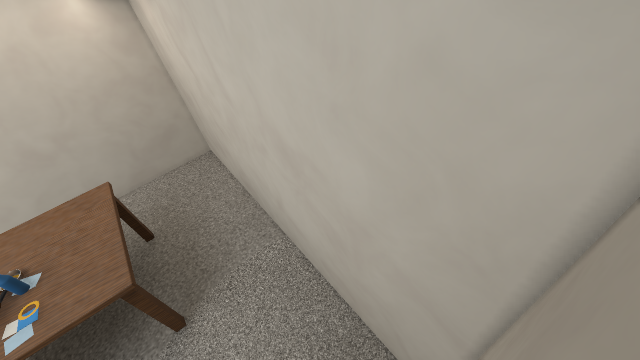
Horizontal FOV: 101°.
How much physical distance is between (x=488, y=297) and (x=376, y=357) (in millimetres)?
1415

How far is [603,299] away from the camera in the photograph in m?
0.19

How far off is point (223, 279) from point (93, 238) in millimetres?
1005

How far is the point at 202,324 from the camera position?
2.10 meters

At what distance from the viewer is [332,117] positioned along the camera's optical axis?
0.79 m

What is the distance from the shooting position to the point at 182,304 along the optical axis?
2.25m

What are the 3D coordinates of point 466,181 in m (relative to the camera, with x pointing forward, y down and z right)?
(0.527, 0.003, 0.290)

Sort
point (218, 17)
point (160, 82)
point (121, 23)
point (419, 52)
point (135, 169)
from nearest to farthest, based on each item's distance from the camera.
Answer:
1. point (419, 52)
2. point (218, 17)
3. point (121, 23)
4. point (160, 82)
5. point (135, 169)

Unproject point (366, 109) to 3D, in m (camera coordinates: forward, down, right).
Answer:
(0.650, -0.172, 0.114)

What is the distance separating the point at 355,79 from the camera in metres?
0.62

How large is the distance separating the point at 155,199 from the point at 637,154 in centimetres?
384.1

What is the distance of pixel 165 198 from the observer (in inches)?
128.95

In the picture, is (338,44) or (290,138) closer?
(338,44)

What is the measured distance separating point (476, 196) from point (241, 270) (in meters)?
2.26

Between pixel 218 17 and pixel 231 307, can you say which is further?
pixel 231 307

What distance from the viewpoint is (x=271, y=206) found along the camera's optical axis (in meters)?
2.42

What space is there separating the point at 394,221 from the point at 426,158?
307 mm

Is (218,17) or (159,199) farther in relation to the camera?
(159,199)

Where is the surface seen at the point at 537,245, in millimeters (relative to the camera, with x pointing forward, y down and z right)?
(477, 118, 390)

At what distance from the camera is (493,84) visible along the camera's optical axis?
0.39 meters

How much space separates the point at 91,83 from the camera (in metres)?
2.75

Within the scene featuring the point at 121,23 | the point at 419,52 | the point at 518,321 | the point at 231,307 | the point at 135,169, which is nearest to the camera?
the point at 419,52

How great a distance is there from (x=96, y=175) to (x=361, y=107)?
372.5cm
